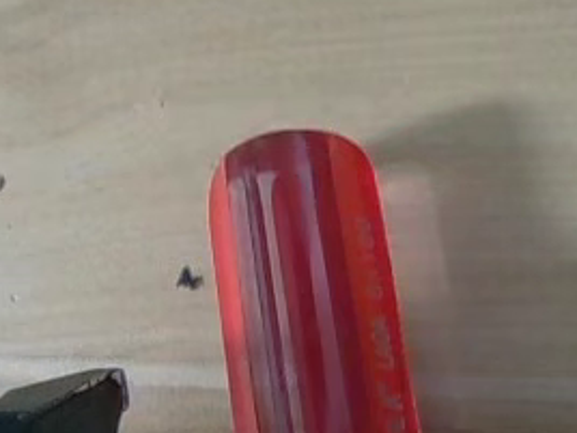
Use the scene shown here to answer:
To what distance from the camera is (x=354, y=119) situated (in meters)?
0.140

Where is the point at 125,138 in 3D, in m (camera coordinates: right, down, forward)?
(-0.028, -0.013, 0.149)

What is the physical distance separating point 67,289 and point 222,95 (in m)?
0.041

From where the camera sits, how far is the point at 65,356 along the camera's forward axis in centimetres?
13.5

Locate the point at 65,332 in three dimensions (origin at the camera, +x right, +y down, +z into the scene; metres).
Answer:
(-0.036, 0.019, 0.137)

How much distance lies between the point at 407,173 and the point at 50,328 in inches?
2.45

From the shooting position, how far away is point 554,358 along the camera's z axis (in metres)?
0.114

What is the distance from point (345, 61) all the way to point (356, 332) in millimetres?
58

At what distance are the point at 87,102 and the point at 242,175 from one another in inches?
2.05

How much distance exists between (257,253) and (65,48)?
0.072 metres

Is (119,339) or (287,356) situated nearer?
(287,356)

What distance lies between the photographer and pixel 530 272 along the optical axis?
0.120 m

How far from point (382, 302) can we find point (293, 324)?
0.46 inches

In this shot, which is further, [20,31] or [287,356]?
[20,31]

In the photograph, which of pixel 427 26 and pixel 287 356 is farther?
pixel 427 26

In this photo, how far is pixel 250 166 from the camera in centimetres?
11.4

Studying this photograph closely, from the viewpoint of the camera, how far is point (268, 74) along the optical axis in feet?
0.484

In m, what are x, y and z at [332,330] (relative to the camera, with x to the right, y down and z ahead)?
(0.005, 0.014, 0.103)

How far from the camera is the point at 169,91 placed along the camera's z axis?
15.1cm

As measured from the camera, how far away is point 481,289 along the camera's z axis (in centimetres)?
12.1

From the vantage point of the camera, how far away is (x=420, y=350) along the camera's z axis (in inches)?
4.71
